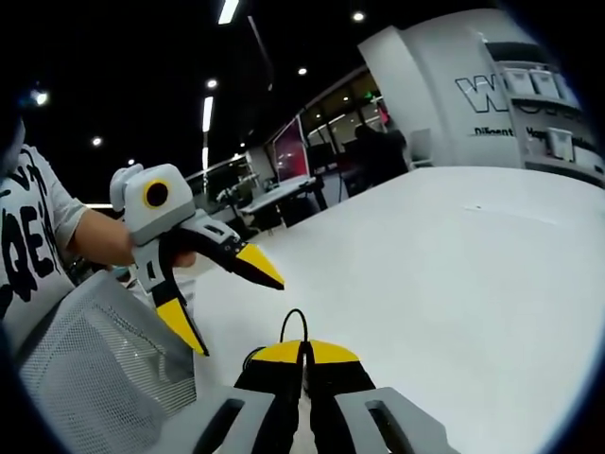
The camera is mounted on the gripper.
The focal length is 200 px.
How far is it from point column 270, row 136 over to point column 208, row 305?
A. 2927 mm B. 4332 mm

B

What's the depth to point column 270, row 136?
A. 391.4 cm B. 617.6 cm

A

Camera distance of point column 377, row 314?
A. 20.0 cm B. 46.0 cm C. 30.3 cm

A

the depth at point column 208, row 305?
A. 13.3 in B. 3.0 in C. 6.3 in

A

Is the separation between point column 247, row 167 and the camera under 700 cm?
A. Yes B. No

A

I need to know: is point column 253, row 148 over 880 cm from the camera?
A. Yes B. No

B

